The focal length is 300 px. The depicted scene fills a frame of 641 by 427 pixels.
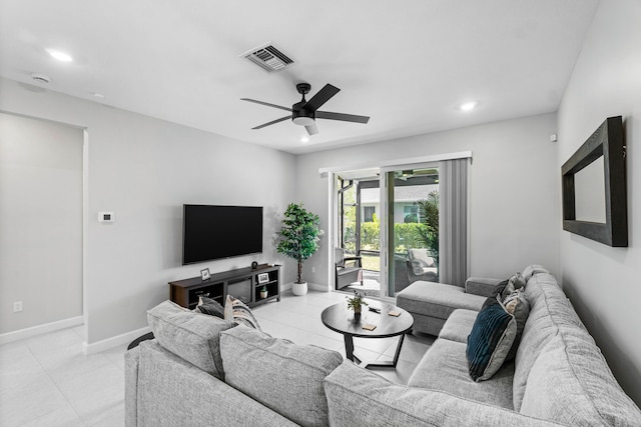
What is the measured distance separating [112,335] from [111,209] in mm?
1398

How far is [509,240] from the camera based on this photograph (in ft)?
12.5

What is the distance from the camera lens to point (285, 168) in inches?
225

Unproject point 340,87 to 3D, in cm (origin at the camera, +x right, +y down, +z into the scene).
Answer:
(19, -121, 288)

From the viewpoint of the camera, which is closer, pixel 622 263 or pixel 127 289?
pixel 622 263

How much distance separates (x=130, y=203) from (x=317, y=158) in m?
3.18

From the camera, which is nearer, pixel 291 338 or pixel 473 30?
pixel 473 30

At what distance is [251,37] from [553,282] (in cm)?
292

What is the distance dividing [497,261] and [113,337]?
4.66 m

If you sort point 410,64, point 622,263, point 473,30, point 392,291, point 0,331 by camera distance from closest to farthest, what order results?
point 622,263 < point 473,30 < point 410,64 < point 0,331 < point 392,291

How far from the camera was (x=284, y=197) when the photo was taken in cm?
570

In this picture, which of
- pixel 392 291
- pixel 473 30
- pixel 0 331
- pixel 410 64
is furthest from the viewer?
pixel 392 291

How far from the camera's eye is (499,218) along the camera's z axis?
12.7 ft

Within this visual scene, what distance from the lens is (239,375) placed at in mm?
1204

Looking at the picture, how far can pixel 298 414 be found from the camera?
102 cm

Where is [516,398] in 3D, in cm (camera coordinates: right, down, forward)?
(91, 86, 139)

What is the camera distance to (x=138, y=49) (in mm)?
2234

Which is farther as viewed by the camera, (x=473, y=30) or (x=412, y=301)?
(x=412, y=301)

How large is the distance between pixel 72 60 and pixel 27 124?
1888 mm

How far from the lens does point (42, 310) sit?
3.64 metres

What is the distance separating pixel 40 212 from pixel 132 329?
6.00 ft

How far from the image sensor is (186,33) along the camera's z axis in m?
2.04

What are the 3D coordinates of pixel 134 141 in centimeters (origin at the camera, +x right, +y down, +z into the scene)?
(-219, -85, 354)
